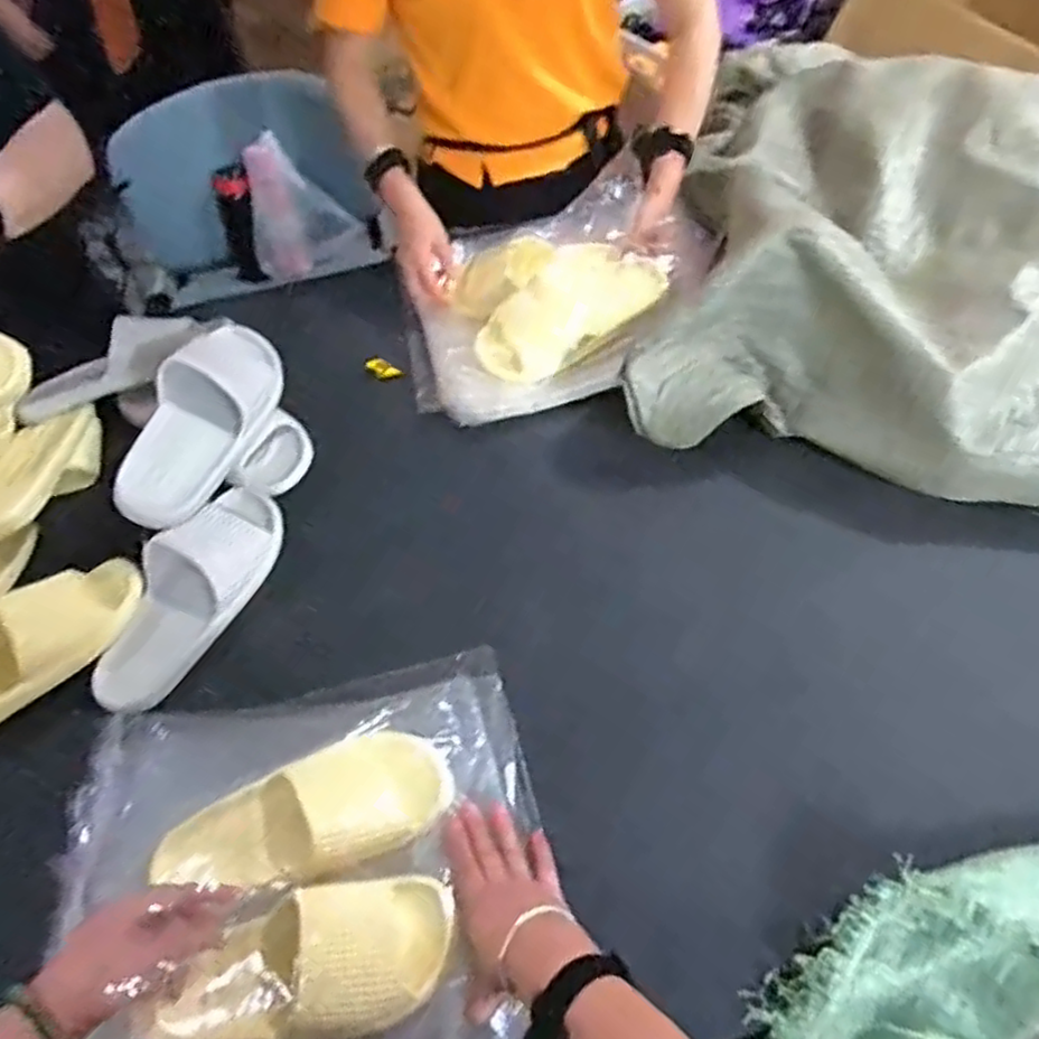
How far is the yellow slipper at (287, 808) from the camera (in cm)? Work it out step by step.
Edges: (152, 884), (440, 752)
Actual size across the line of sight: about 27.5 cm
Apparent size = sqrt((440 - 152)^2 + (884 - 752)^2) = 317 px
Focal length: about 750 px
Distance from the camera = focal length * actual size / apparent size = 750 * 27.5 / 317 = 65.1 cm
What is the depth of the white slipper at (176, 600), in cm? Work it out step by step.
Edges: (268, 496), (96, 701)
Actual size across the line of sight: about 28.0 cm
Apparent size = sqrt((268 - 96)^2 + (701 - 496)^2) = 268 px
Distance from the camera = focal length * actual size / apparent size = 750 * 28.0 / 268 = 78.4 cm
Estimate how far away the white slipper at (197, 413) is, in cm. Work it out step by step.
Edges: (254, 331), (131, 522)
Actual size across the line of sight: about 25.8 cm
Apparent size = sqrt((254 - 131)^2 + (522 - 331)^2) = 227 px
Distance from the camera = focal length * actual size / apparent size = 750 * 25.8 / 227 = 85.2 cm
